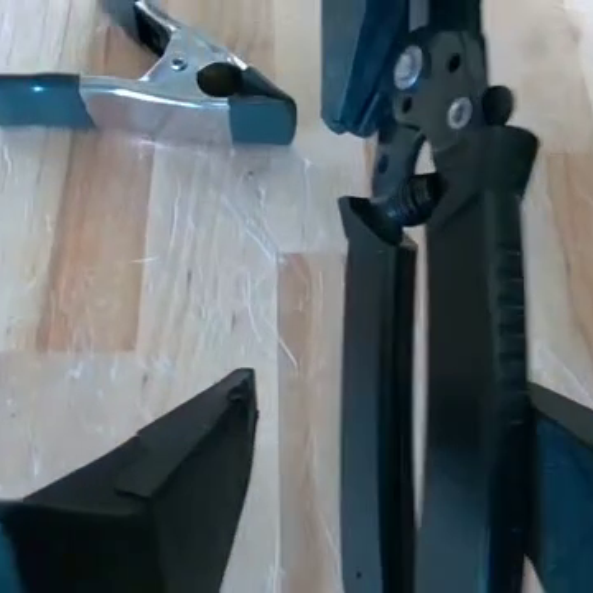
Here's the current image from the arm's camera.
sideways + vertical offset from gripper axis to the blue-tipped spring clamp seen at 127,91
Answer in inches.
3.0 in left, then 2.4 in up
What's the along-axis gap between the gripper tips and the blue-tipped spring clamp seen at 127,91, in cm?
9.2 cm
